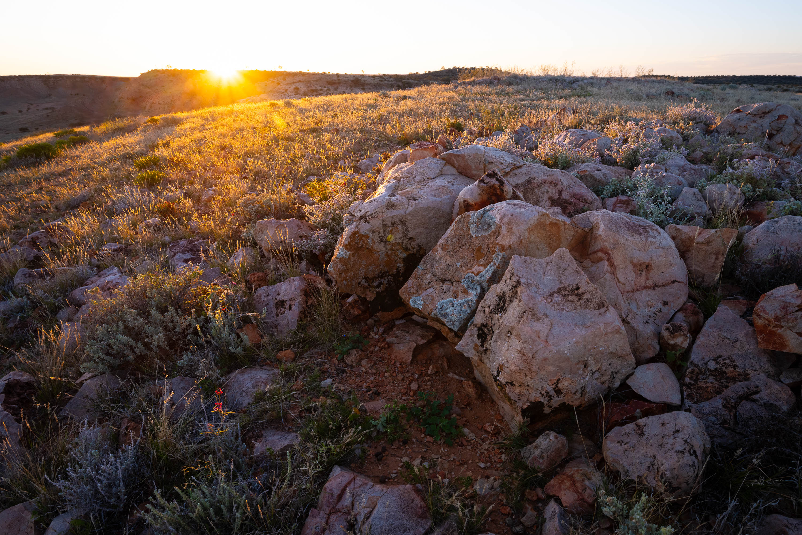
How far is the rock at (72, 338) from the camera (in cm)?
376.4
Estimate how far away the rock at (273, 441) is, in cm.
270.5
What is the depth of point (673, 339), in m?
2.750
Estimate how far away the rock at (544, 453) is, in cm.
240.4
